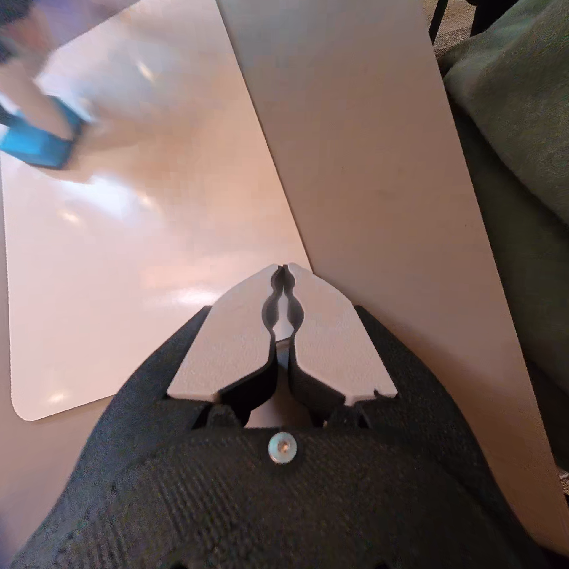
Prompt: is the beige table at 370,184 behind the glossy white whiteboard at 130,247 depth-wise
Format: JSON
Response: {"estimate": false}

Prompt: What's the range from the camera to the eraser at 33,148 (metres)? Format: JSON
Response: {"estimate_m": 0.184}

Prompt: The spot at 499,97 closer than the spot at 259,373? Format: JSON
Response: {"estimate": false}

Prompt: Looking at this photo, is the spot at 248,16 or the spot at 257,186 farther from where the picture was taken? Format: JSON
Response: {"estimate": "spot at 248,16"}

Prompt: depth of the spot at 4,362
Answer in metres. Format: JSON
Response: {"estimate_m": 0.180}

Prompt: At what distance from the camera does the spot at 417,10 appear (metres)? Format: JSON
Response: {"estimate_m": 0.161}

